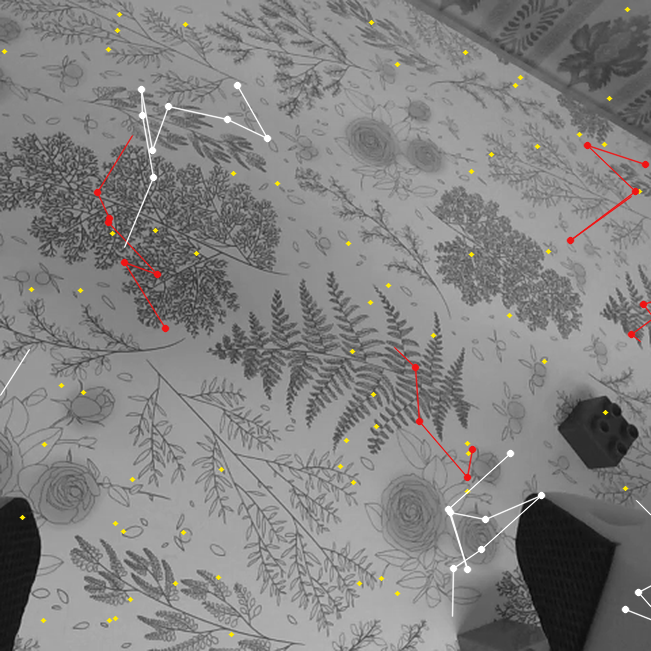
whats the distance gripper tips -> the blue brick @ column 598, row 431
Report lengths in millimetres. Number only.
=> 297
